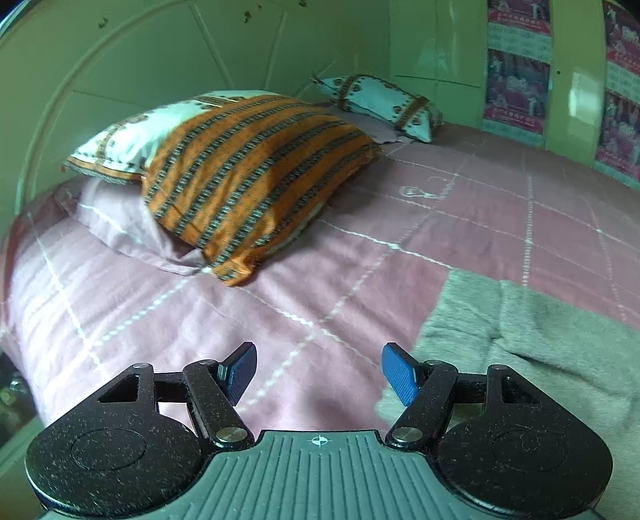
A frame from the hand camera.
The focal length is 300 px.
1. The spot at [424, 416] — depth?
7 centimetres from the camera.
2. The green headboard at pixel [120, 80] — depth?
46 centimetres from the camera.
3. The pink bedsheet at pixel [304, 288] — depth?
27 centimetres from the camera.
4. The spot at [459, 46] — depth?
122 centimetres from the camera.
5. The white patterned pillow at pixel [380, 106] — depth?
72 centimetres from the camera.
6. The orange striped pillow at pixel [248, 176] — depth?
30 centimetres from the camera.
